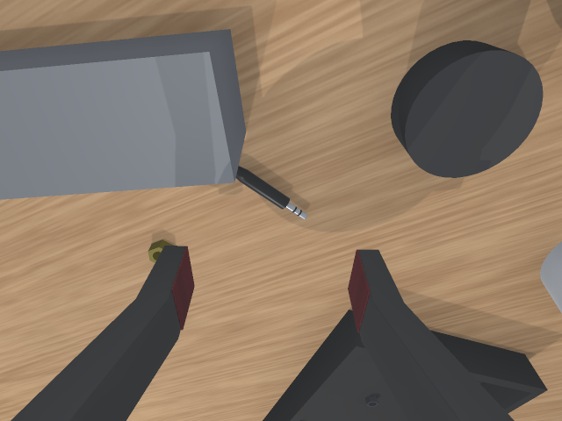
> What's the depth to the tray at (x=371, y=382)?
Around 279 mm.
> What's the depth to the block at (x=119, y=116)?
Around 102 mm.
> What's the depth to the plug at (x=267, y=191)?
Around 164 mm.
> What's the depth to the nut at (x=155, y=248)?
Around 186 mm.
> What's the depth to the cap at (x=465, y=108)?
Around 125 mm.
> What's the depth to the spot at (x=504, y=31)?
Around 129 mm.
